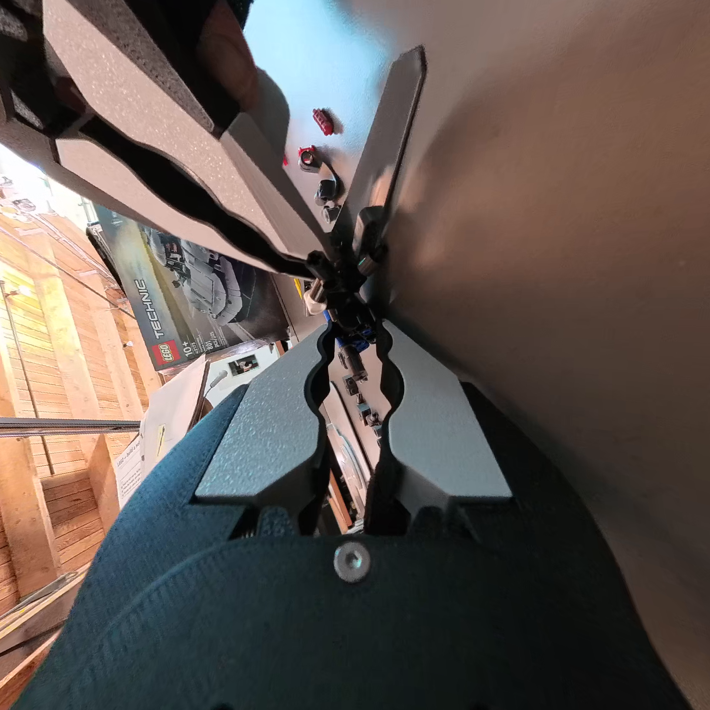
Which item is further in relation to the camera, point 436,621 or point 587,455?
point 587,455

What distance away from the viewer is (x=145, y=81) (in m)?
0.078

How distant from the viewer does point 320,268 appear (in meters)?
0.108

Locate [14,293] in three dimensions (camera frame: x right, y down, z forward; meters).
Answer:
(-4.152, -0.752, 3.638)

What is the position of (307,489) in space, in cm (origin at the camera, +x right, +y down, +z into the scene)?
(-1.1, 3.2, 7.1)

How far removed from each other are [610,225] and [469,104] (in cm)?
4.2

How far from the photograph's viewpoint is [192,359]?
1.881ft

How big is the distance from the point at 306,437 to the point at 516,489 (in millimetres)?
49

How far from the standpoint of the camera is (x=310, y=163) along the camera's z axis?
15.3cm

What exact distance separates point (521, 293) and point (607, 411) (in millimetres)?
31

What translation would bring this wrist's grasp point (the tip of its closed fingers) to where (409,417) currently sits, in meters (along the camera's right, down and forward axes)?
(0.015, 0.033, -0.070)

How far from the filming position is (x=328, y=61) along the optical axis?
0.375ft

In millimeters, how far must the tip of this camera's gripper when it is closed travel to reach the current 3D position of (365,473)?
253

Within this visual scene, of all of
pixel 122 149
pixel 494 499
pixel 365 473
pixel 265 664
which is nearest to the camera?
pixel 265 664

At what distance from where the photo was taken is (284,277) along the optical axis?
0.433 m

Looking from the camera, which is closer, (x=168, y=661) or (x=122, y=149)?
(x=168, y=661)

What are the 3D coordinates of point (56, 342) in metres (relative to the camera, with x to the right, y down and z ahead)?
(-4.132, -0.171, 4.117)

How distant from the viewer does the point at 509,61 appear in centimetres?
5.6

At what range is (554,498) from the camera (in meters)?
0.062

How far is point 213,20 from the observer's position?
8.3cm

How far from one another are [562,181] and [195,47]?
0.335 ft

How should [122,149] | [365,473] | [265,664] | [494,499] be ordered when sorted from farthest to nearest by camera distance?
[365,473], [122,149], [494,499], [265,664]

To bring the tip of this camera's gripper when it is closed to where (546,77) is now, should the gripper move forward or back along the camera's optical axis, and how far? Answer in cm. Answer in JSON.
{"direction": "back", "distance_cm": 10.0}

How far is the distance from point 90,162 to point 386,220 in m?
0.109

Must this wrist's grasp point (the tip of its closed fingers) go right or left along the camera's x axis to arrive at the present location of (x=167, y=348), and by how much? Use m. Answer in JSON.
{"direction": "left", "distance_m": 0.355}

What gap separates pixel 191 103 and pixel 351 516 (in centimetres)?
195.0
